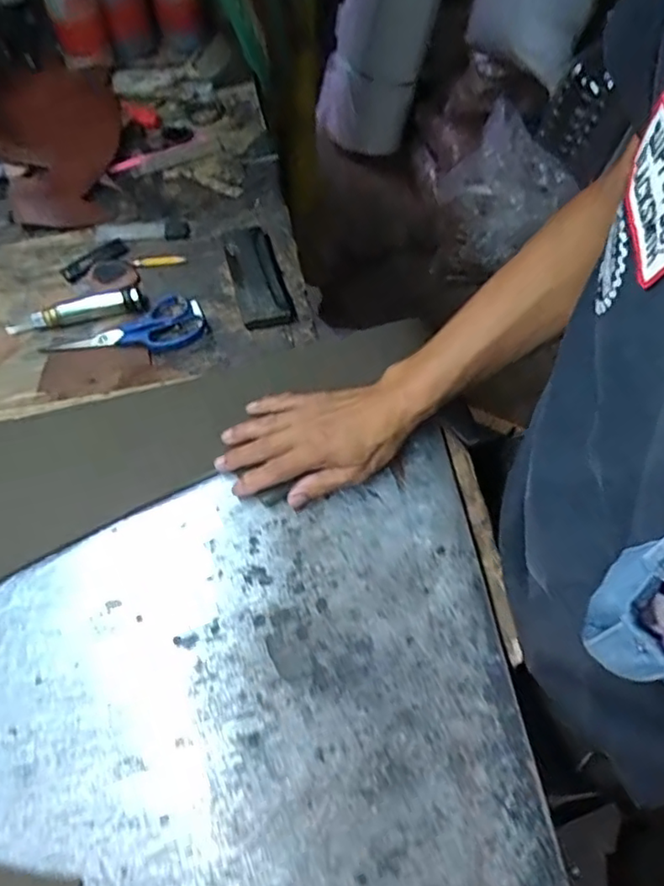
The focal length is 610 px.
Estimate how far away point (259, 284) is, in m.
0.695
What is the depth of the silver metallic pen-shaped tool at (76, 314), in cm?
67.3
